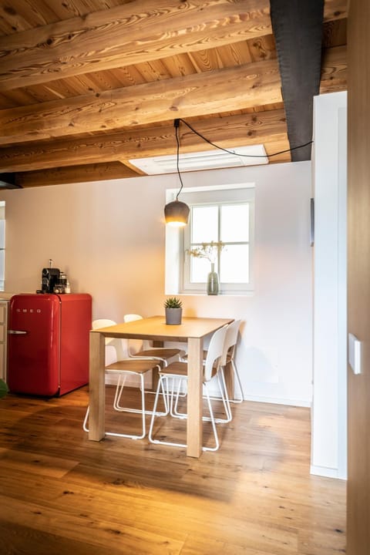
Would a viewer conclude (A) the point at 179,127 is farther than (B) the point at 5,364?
No

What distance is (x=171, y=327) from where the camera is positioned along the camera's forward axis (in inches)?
111

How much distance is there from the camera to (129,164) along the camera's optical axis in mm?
3564

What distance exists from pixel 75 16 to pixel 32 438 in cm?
274

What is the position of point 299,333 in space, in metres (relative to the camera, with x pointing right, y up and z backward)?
(1.08, -0.53, -3.29)

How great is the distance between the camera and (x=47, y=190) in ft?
13.7

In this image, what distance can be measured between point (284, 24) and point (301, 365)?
269cm

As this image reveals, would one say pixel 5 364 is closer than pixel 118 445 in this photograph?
No

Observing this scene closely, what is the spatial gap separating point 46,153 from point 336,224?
2946mm

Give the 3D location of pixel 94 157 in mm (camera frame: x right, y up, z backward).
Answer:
(-893, 1182, -3428)

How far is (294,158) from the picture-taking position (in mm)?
3230

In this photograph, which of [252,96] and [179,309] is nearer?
[252,96]

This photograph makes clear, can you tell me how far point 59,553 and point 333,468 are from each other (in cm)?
152

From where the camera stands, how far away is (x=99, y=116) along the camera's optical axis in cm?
268

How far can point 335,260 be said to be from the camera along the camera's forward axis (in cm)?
206

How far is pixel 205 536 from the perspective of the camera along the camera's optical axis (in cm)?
155

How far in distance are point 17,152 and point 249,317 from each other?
299 centimetres

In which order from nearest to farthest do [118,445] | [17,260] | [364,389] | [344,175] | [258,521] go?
[364,389] < [258,521] < [344,175] < [118,445] < [17,260]

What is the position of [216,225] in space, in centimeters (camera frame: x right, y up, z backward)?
(34, 57, -379)

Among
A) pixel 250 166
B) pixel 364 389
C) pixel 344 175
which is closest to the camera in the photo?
pixel 364 389

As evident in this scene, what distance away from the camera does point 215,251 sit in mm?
3775

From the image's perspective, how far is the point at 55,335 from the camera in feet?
11.4

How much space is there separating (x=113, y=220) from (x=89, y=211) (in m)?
0.33
